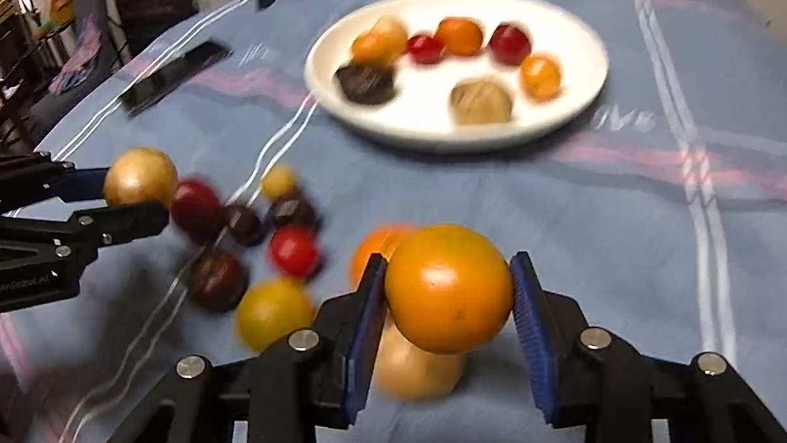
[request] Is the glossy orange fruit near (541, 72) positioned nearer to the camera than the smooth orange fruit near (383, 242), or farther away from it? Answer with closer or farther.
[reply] farther
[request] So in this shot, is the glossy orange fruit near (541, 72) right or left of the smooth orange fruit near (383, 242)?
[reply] right
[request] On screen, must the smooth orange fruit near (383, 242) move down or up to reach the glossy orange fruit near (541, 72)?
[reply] up
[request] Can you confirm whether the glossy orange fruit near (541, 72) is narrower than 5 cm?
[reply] yes
